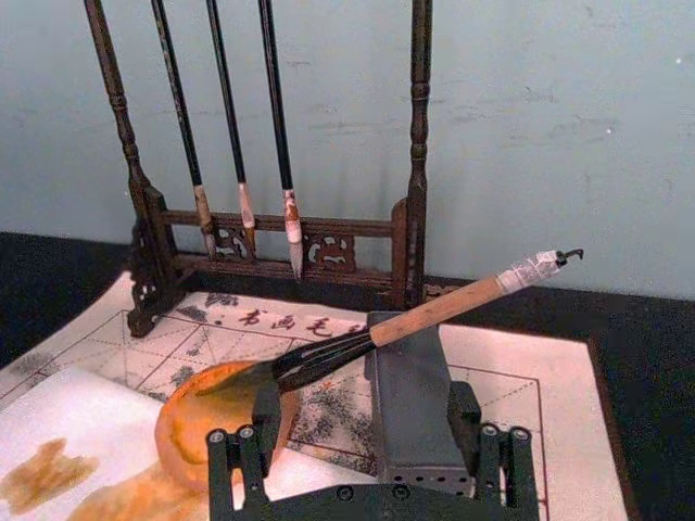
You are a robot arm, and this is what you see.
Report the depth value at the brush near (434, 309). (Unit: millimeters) 247 mm
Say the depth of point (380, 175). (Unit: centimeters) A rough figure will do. 44 cm
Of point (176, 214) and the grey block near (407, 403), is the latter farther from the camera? No
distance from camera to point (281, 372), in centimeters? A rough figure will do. 28 cm
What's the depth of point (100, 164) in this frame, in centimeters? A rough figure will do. 56 cm
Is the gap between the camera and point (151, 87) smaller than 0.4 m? No
